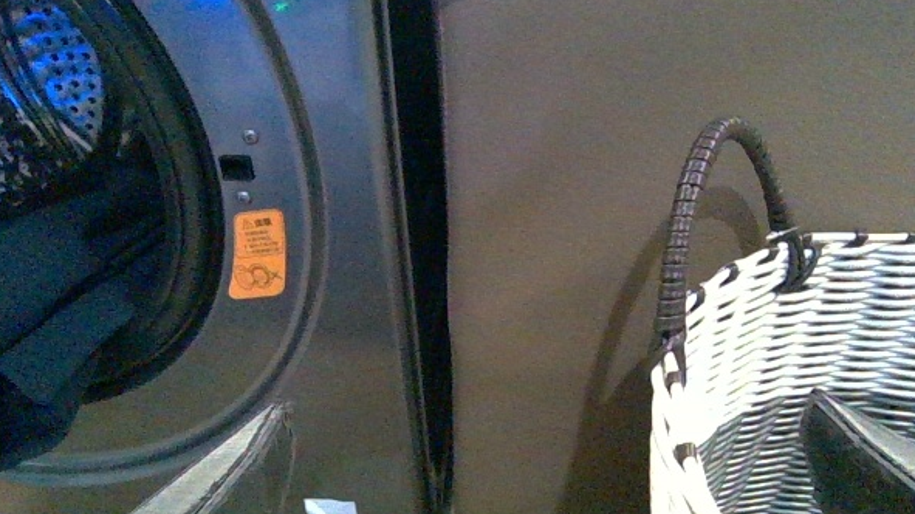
machine position in the image	325,126
fingertips to the grey-white woven basket located at 748,364 along approach axis	17.7 cm.
